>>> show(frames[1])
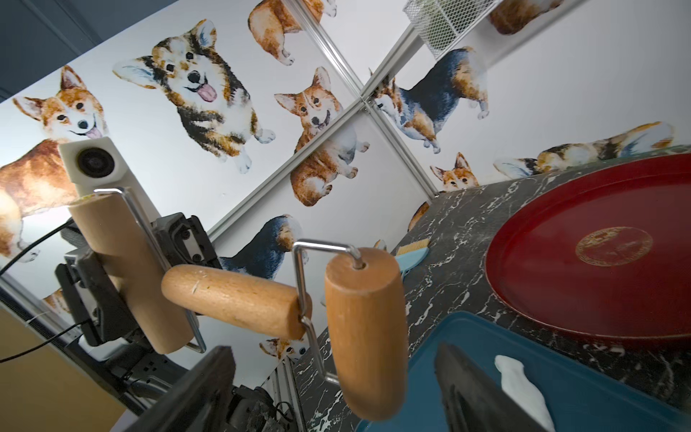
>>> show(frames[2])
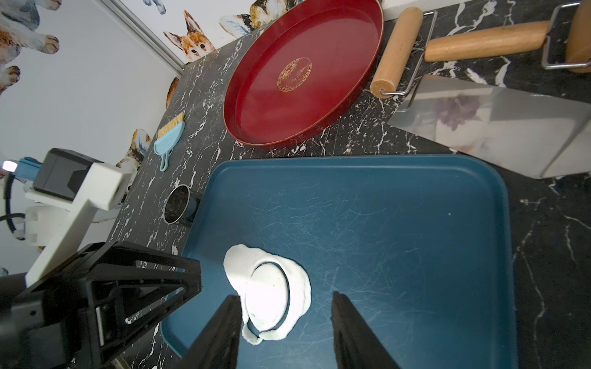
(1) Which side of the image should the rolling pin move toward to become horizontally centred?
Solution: left
